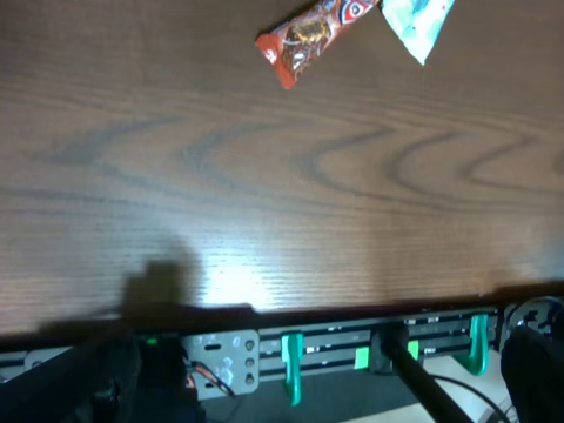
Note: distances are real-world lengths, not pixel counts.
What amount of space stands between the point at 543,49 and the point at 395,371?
1.330 feet

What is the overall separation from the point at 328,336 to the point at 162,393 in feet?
0.558

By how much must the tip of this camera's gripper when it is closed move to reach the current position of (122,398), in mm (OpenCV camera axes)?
(-48, 12, 3)

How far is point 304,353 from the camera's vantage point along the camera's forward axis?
1.336 ft

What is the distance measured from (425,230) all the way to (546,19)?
284mm

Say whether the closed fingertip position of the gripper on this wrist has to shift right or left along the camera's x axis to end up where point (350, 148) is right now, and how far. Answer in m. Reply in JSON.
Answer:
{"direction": "right", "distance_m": 0.064}

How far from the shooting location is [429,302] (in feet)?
1.466

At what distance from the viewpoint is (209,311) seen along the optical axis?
398 millimetres

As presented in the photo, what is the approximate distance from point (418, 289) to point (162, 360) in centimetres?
28.7

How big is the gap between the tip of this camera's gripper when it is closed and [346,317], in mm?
344

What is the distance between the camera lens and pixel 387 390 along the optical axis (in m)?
0.447

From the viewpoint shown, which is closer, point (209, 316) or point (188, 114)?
point (188, 114)

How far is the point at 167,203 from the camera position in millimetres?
372

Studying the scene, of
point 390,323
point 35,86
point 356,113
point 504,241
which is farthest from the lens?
point 504,241

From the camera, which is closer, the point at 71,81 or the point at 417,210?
the point at 71,81

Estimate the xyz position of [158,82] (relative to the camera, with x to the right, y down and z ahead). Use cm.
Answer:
(-10.9, -11.5, 35.2)

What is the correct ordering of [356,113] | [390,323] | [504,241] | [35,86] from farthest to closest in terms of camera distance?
1. [504,241]
2. [390,323]
3. [356,113]
4. [35,86]

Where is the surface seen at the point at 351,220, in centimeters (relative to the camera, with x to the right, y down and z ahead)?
(7.6, 1.0, 40.9)

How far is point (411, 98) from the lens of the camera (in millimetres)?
397

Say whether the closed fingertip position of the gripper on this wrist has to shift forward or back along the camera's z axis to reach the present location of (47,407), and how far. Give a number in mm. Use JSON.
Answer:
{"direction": "back", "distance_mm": 24}

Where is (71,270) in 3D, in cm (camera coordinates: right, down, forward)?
(-19.1, 5.4, 36.7)

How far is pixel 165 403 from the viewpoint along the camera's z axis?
36.5cm

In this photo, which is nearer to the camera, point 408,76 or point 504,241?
point 408,76

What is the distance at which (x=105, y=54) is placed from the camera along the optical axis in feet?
1.118

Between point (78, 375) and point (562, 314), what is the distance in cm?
54.0

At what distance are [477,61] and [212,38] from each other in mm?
285

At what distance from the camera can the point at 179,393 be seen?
14.51 inches
